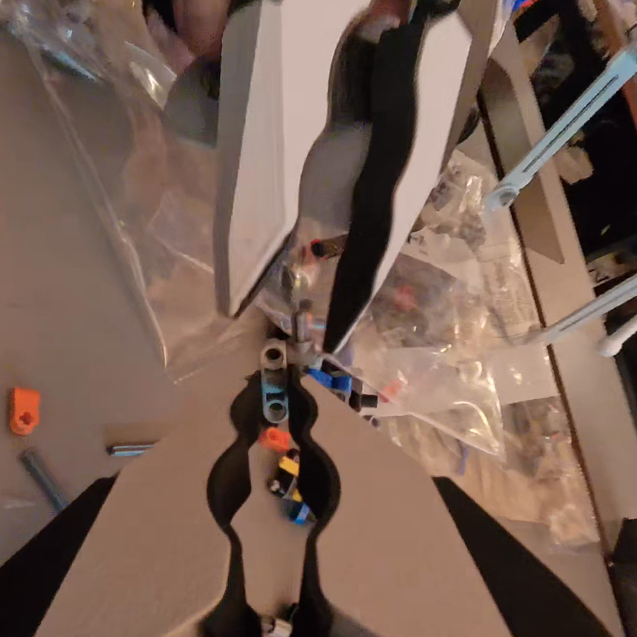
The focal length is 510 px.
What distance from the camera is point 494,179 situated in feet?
1.71

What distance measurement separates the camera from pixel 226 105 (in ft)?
0.42

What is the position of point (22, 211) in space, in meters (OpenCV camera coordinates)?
(-0.115, -0.038, 0.198)

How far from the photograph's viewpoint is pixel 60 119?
0.23 metres

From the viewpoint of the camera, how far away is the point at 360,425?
108 mm

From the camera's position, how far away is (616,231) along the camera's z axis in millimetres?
2056

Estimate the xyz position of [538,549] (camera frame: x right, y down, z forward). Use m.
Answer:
(0.156, 0.169, 0.351)

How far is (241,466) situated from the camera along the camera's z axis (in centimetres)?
9.8

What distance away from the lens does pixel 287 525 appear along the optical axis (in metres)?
0.22

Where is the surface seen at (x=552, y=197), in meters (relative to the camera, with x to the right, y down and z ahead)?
(0.265, -0.125, 0.662)

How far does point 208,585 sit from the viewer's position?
0.07 metres

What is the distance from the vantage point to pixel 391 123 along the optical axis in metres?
0.17
